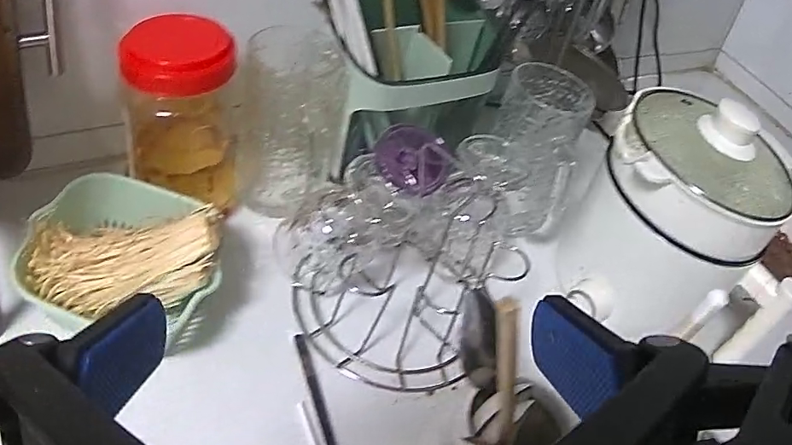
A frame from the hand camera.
1. Is a small rightward camera yaw a good way to centre the jar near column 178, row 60?
No.
2. Say someone nudges the jar straight away from the middle of the picture. Would it slide left or right?
Left.
